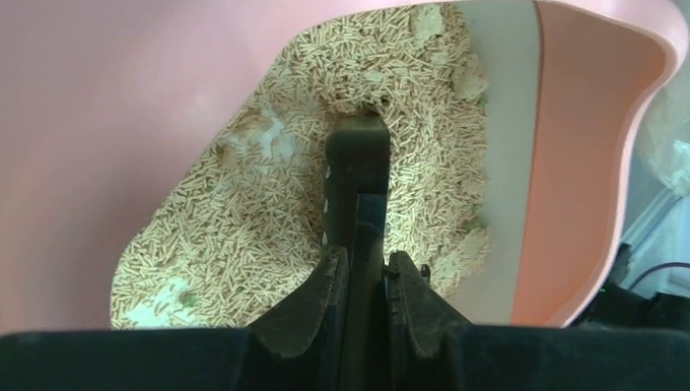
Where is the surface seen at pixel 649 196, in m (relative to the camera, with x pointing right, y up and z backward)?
(0.482, -0.001, -0.659)

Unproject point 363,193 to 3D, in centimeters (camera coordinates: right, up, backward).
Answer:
(0.8, 0.1, -17.6)

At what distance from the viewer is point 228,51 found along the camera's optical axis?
0.073 meters

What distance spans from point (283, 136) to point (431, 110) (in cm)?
9.9

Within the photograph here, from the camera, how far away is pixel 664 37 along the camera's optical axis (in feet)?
0.492

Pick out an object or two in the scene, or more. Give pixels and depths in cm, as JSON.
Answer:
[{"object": "slotted scoop", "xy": [356, 156], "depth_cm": 17.8}]

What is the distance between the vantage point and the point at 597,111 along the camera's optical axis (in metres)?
0.209

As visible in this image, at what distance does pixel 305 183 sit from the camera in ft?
0.829

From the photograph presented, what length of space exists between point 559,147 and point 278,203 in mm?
162

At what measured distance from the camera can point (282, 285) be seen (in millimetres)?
268

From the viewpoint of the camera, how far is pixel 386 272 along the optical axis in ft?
0.376

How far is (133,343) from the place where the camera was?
0.034m

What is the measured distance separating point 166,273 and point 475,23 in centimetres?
22.4

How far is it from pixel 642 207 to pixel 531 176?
514 millimetres

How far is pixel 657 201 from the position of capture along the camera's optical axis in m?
0.687

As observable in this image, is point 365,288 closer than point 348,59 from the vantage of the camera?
Yes

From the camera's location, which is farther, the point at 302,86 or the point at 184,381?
the point at 302,86

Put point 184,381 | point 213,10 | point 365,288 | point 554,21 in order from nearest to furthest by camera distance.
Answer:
1. point 184,381
2. point 213,10
3. point 365,288
4. point 554,21
